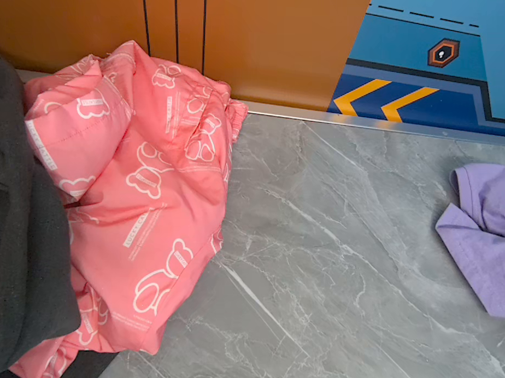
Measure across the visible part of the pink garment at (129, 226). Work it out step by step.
Actual size: about 33.5 cm
Opposite edges: (123, 350), (138, 46)
Size in pixels = sqrt((138 - 123)^2 + (350 - 46)^2) = 304 px
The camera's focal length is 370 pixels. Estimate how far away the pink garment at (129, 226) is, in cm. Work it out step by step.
Depth = focal length * actual size / size in pixels = 370 * 33.5 / 304 = 40.8 cm
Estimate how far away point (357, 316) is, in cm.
42.6
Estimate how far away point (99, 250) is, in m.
0.312
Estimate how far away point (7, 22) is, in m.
0.461
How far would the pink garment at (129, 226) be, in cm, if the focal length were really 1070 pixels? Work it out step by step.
Depth = focal length * actual size / size in pixels = 1070 * 33.5 / 304 = 117.9 cm
